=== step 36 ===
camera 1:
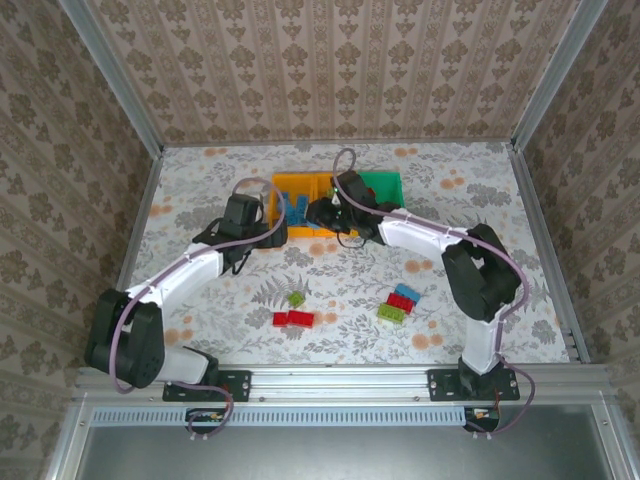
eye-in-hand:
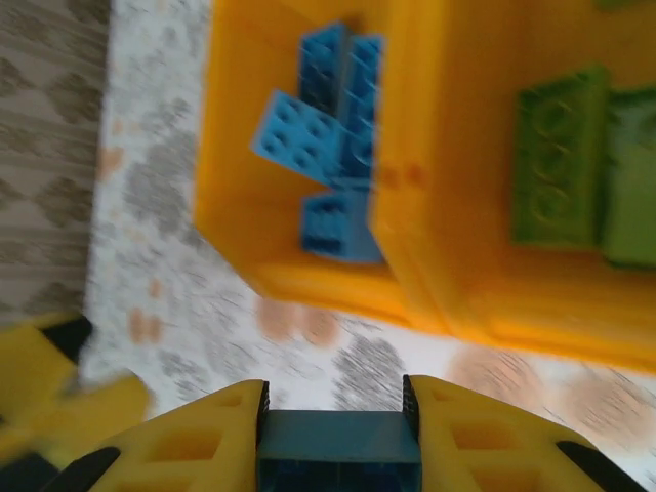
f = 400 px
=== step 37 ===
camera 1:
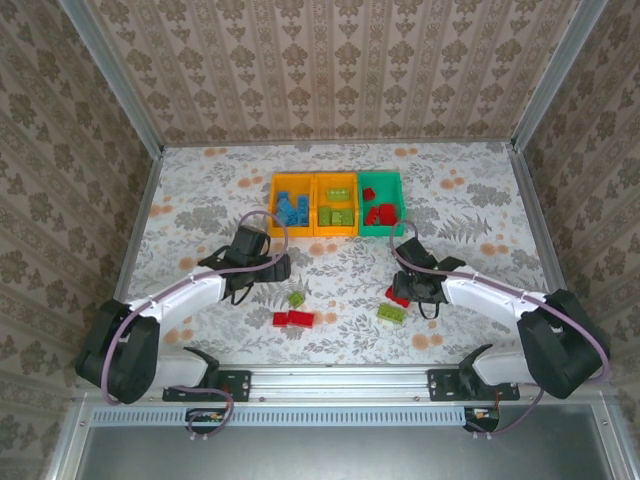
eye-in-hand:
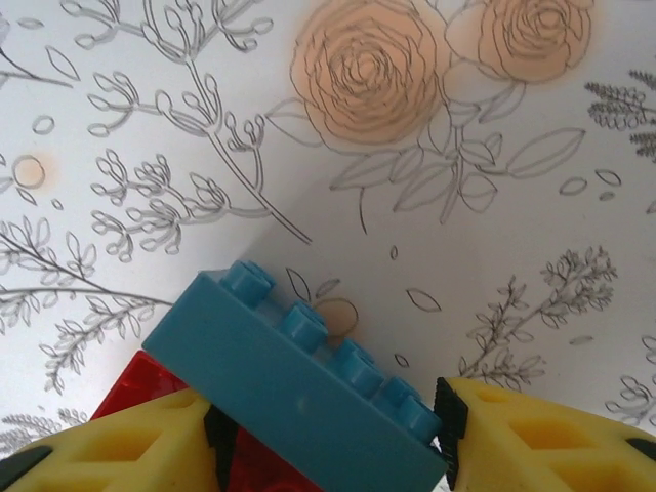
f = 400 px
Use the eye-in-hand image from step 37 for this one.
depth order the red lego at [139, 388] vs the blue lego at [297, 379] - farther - the red lego
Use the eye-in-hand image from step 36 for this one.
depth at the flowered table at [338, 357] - 234 mm
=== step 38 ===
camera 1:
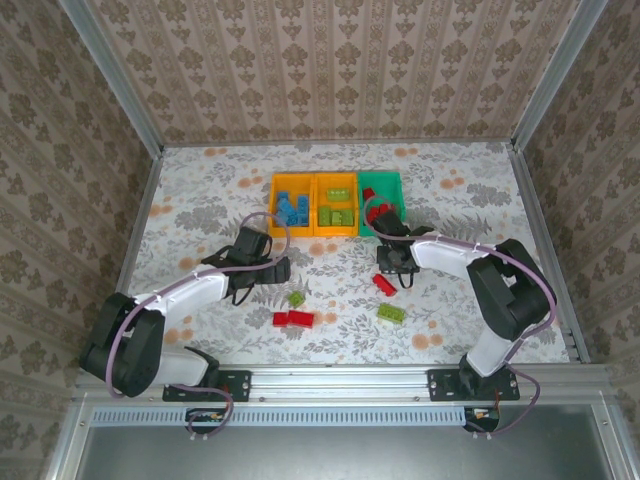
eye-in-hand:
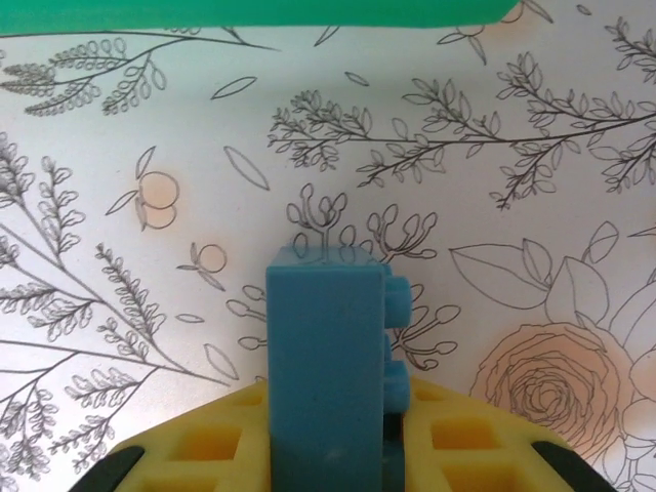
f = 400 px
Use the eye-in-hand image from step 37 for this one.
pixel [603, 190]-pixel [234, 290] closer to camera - pixel [234, 290]
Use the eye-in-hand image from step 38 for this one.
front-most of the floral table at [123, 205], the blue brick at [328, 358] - the blue brick
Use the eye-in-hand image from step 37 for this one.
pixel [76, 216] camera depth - 111 mm
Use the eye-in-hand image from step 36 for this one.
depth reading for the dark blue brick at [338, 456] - 81 mm
